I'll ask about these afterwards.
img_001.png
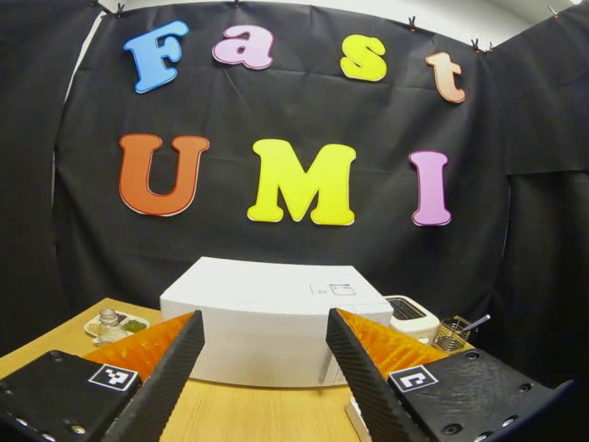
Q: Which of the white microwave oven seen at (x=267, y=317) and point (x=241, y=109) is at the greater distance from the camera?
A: Point (x=241, y=109).
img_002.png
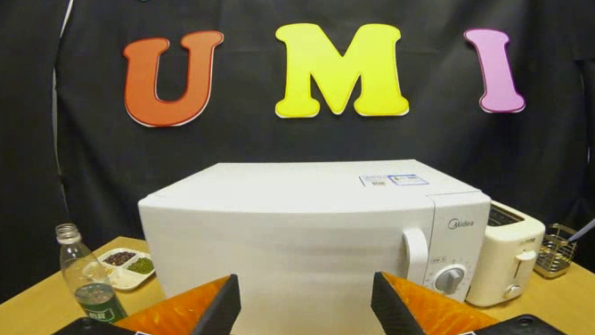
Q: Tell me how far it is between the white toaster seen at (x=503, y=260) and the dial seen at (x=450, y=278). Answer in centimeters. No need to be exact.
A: 12cm.
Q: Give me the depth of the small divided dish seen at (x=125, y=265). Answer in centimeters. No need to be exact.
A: 50cm.
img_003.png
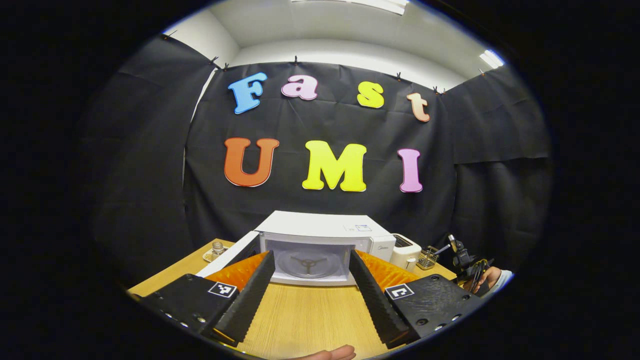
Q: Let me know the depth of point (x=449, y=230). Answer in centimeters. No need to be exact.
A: 81cm.
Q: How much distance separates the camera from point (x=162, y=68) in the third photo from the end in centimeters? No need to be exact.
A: 73cm.
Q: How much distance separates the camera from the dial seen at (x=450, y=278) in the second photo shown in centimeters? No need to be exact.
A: 28cm.
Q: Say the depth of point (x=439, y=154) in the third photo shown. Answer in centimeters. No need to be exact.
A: 82cm.
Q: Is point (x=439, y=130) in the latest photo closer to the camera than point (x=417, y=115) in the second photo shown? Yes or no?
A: No.
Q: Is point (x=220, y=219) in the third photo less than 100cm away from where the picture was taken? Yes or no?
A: Yes.
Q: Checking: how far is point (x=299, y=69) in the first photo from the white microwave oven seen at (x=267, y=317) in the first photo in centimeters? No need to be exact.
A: 88cm.
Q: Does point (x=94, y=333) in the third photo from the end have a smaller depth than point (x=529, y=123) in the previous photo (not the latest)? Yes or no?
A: Yes.
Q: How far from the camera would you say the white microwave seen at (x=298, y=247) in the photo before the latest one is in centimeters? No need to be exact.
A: 27cm.
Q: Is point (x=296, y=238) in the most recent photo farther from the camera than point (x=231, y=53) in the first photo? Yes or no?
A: No.
